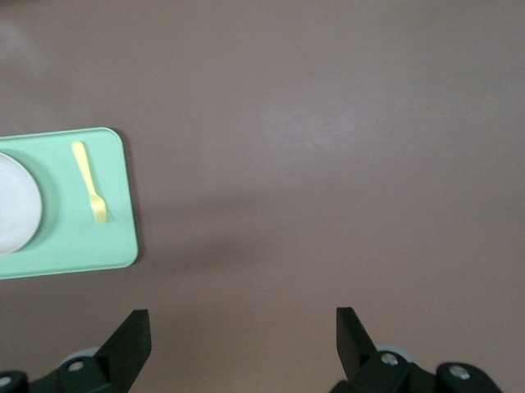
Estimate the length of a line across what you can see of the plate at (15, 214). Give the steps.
Actual size ~ 15.7 cm
Edges: (21, 164), (21, 247)
Size in pixels = 247 - 164 = 83 px
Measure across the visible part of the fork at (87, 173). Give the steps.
Actual size ~ 15.9 cm
Edges: (77, 141), (103, 223)
Size in pixels = sqrt((103 - 77)**2 + (223 - 141)**2) = 86 px
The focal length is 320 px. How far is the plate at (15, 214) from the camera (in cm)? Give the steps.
Depth = focal length * actual size / size in pixels = 320 * 15.7 / 83 = 60.5 cm
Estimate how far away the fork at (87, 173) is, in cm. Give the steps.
Depth = focal length * actual size / size in pixels = 320 * 15.9 / 86 = 59.2 cm
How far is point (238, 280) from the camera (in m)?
0.621
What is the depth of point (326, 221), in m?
0.607
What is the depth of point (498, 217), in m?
0.606
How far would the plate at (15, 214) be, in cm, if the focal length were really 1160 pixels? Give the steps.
Depth = focal length * actual size / size in pixels = 1160 * 15.7 / 83 = 219.4 cm
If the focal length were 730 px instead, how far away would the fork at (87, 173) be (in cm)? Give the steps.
Depth = focal length * actual size / size in pixels = 730 * 15.9 / 86 = 135.0 cm
